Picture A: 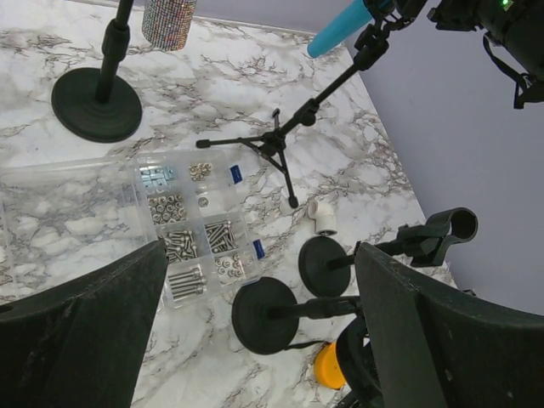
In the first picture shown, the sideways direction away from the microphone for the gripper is right.
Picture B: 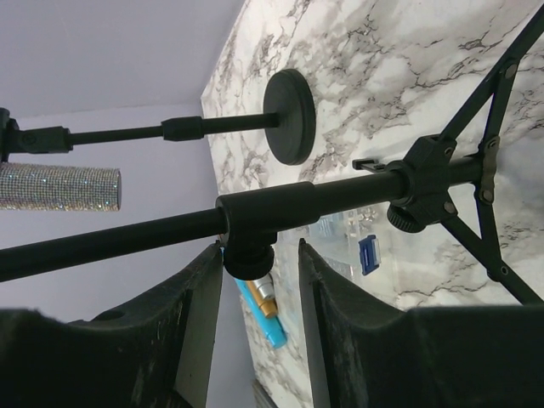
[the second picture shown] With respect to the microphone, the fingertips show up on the right side of the frame.
